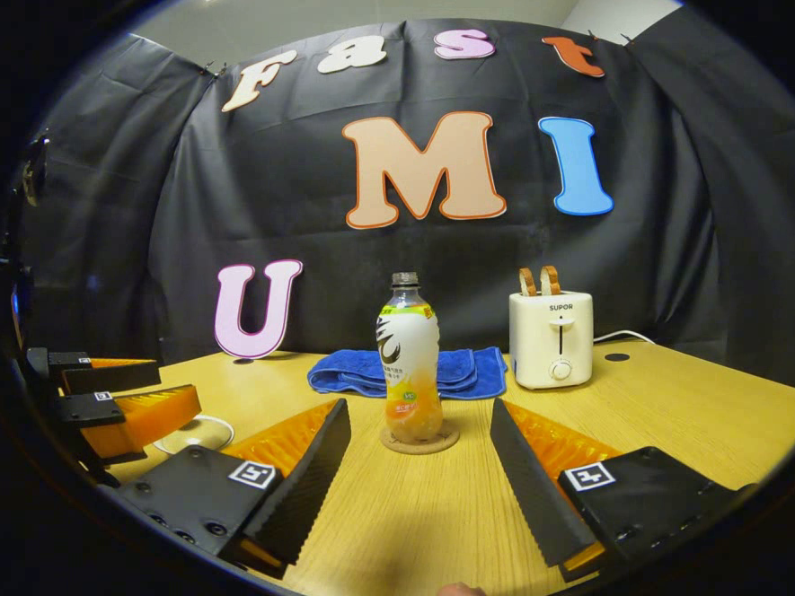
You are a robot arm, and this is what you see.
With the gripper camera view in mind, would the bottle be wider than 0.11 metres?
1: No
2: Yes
1
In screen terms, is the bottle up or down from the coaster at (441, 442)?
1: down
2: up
2
